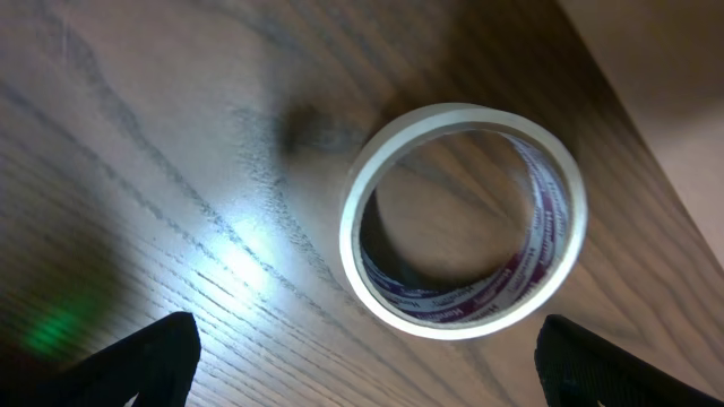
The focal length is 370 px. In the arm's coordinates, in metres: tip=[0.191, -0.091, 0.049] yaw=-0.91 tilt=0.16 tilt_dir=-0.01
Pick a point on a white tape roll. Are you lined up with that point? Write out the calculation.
White tape roll: pixel (464, 312)
Spot straight below the gripper: (351, 264)
Error right in the image ≈ 0.047 m
Error up in the image ≈ -0.028 m
Image right, in the arm's axes = (cos(yaw), sin(yaw)) = (cos(-0.91), sin(-0.91)) = (0.614, -0.790)
Image up, in the arm's axes = (-sin(yaw), cos(yaw)) = (0.790, 0.614)
Move = error right × image right + error up × image up = 0.047 × (0.614, -0.790) + (-0.028) × (0.790, 0.614) = (0.007, -0.054) m
New position = tip + move = (0.191, -0.091) + (0.007, -0.054) = (0.198, -0.145) m
Length of the move = √(0.007² + (-0.054)²) = 0.054 m
Lined up (within 0.02 m)? 0.054 ≥ 0.02, so no
